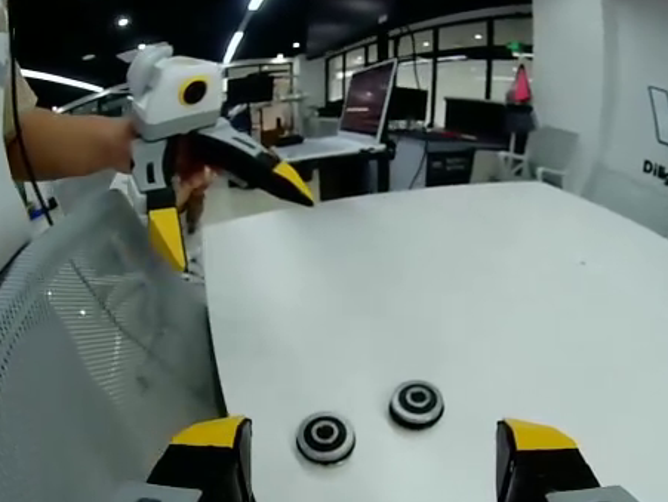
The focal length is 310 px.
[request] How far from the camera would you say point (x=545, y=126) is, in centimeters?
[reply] 169.8 cm
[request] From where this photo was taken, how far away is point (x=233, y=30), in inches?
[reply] 121.3 in
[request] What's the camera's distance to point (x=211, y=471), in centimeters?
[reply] 6.4 cm
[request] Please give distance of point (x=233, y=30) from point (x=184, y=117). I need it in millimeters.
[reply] 4090 mm
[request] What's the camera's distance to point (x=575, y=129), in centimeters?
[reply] 150.5 cm
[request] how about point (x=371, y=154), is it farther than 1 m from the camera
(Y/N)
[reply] N
